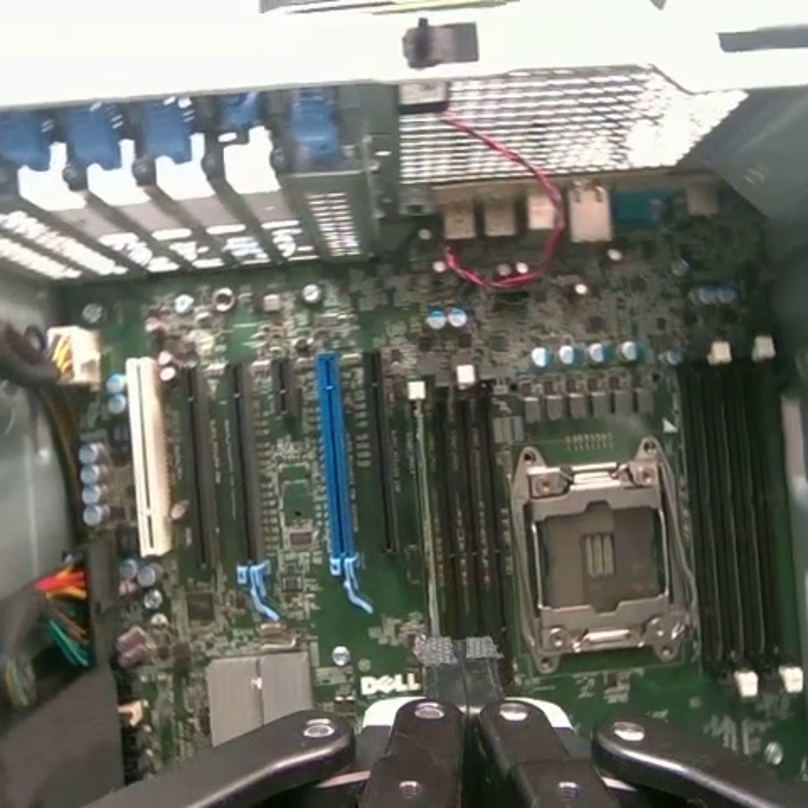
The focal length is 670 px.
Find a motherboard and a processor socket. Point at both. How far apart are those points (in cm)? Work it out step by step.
Motherboard: pixel (292, 504), depth ≈ 30.7 cm
Processor socket: pixel (595, 546), depth ≈ 30.7 cm
Offset in the image plane ≈ 14.2 cm
Depth offset = 30.7 - 30.7 = 0.0 cm
Straight-line distance = √(offset in the image plane² + depth offset²) = √(14.2² + 0.0²) = 14.2 cm
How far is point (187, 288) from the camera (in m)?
0.308
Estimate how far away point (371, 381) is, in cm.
30.0
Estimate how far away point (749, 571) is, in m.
0.309
